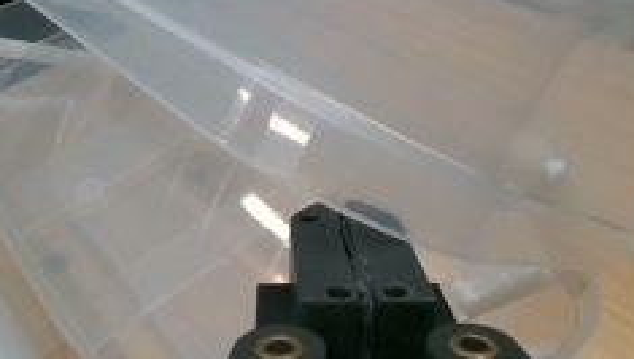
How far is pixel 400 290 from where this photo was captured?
0.081 m

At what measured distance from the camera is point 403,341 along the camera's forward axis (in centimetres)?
7.8

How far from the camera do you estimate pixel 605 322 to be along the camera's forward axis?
1.047 feet

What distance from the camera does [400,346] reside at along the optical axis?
78 mm

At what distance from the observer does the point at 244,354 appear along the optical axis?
0.067m

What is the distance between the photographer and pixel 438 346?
69 millimetres

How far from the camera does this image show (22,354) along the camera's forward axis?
0.221m
